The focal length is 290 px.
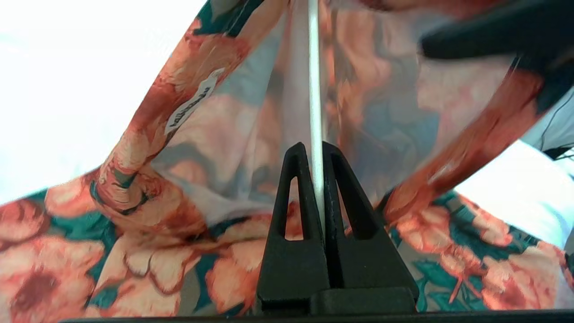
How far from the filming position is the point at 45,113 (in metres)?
0.40

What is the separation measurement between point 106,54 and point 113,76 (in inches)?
2.80

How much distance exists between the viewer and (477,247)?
40.8 centimetres

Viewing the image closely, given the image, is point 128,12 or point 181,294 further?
point 128,12

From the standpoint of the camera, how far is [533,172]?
21.40 inches

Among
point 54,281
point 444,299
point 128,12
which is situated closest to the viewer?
point 54,281

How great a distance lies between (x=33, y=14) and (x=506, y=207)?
0.89 m

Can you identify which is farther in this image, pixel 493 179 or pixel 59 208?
pixel 493 179

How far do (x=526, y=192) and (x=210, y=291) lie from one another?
0.55 m

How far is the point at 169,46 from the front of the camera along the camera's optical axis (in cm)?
54.4

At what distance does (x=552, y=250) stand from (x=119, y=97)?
2.246ft

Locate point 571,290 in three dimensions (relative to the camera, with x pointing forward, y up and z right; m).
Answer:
(0.393, -0.172, 0.389)

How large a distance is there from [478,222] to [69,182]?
1.834ft

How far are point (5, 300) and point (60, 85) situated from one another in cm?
32.1

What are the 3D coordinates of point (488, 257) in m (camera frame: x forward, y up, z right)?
(0.403, -0.130, 0.284)

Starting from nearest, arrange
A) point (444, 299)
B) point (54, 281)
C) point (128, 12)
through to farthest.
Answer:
1. point (54, 281)
2. point (444, 299)
3. point (128, 12)

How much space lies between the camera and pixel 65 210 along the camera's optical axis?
1.042ft

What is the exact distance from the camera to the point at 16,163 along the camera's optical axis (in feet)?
1.14

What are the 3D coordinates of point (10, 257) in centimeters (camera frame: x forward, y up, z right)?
(27.9, -9.0, -27.0)

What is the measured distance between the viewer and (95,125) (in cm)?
40.2

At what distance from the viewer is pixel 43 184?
0.34 m

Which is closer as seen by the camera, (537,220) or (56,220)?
(56,220)

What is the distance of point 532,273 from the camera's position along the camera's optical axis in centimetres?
40.3
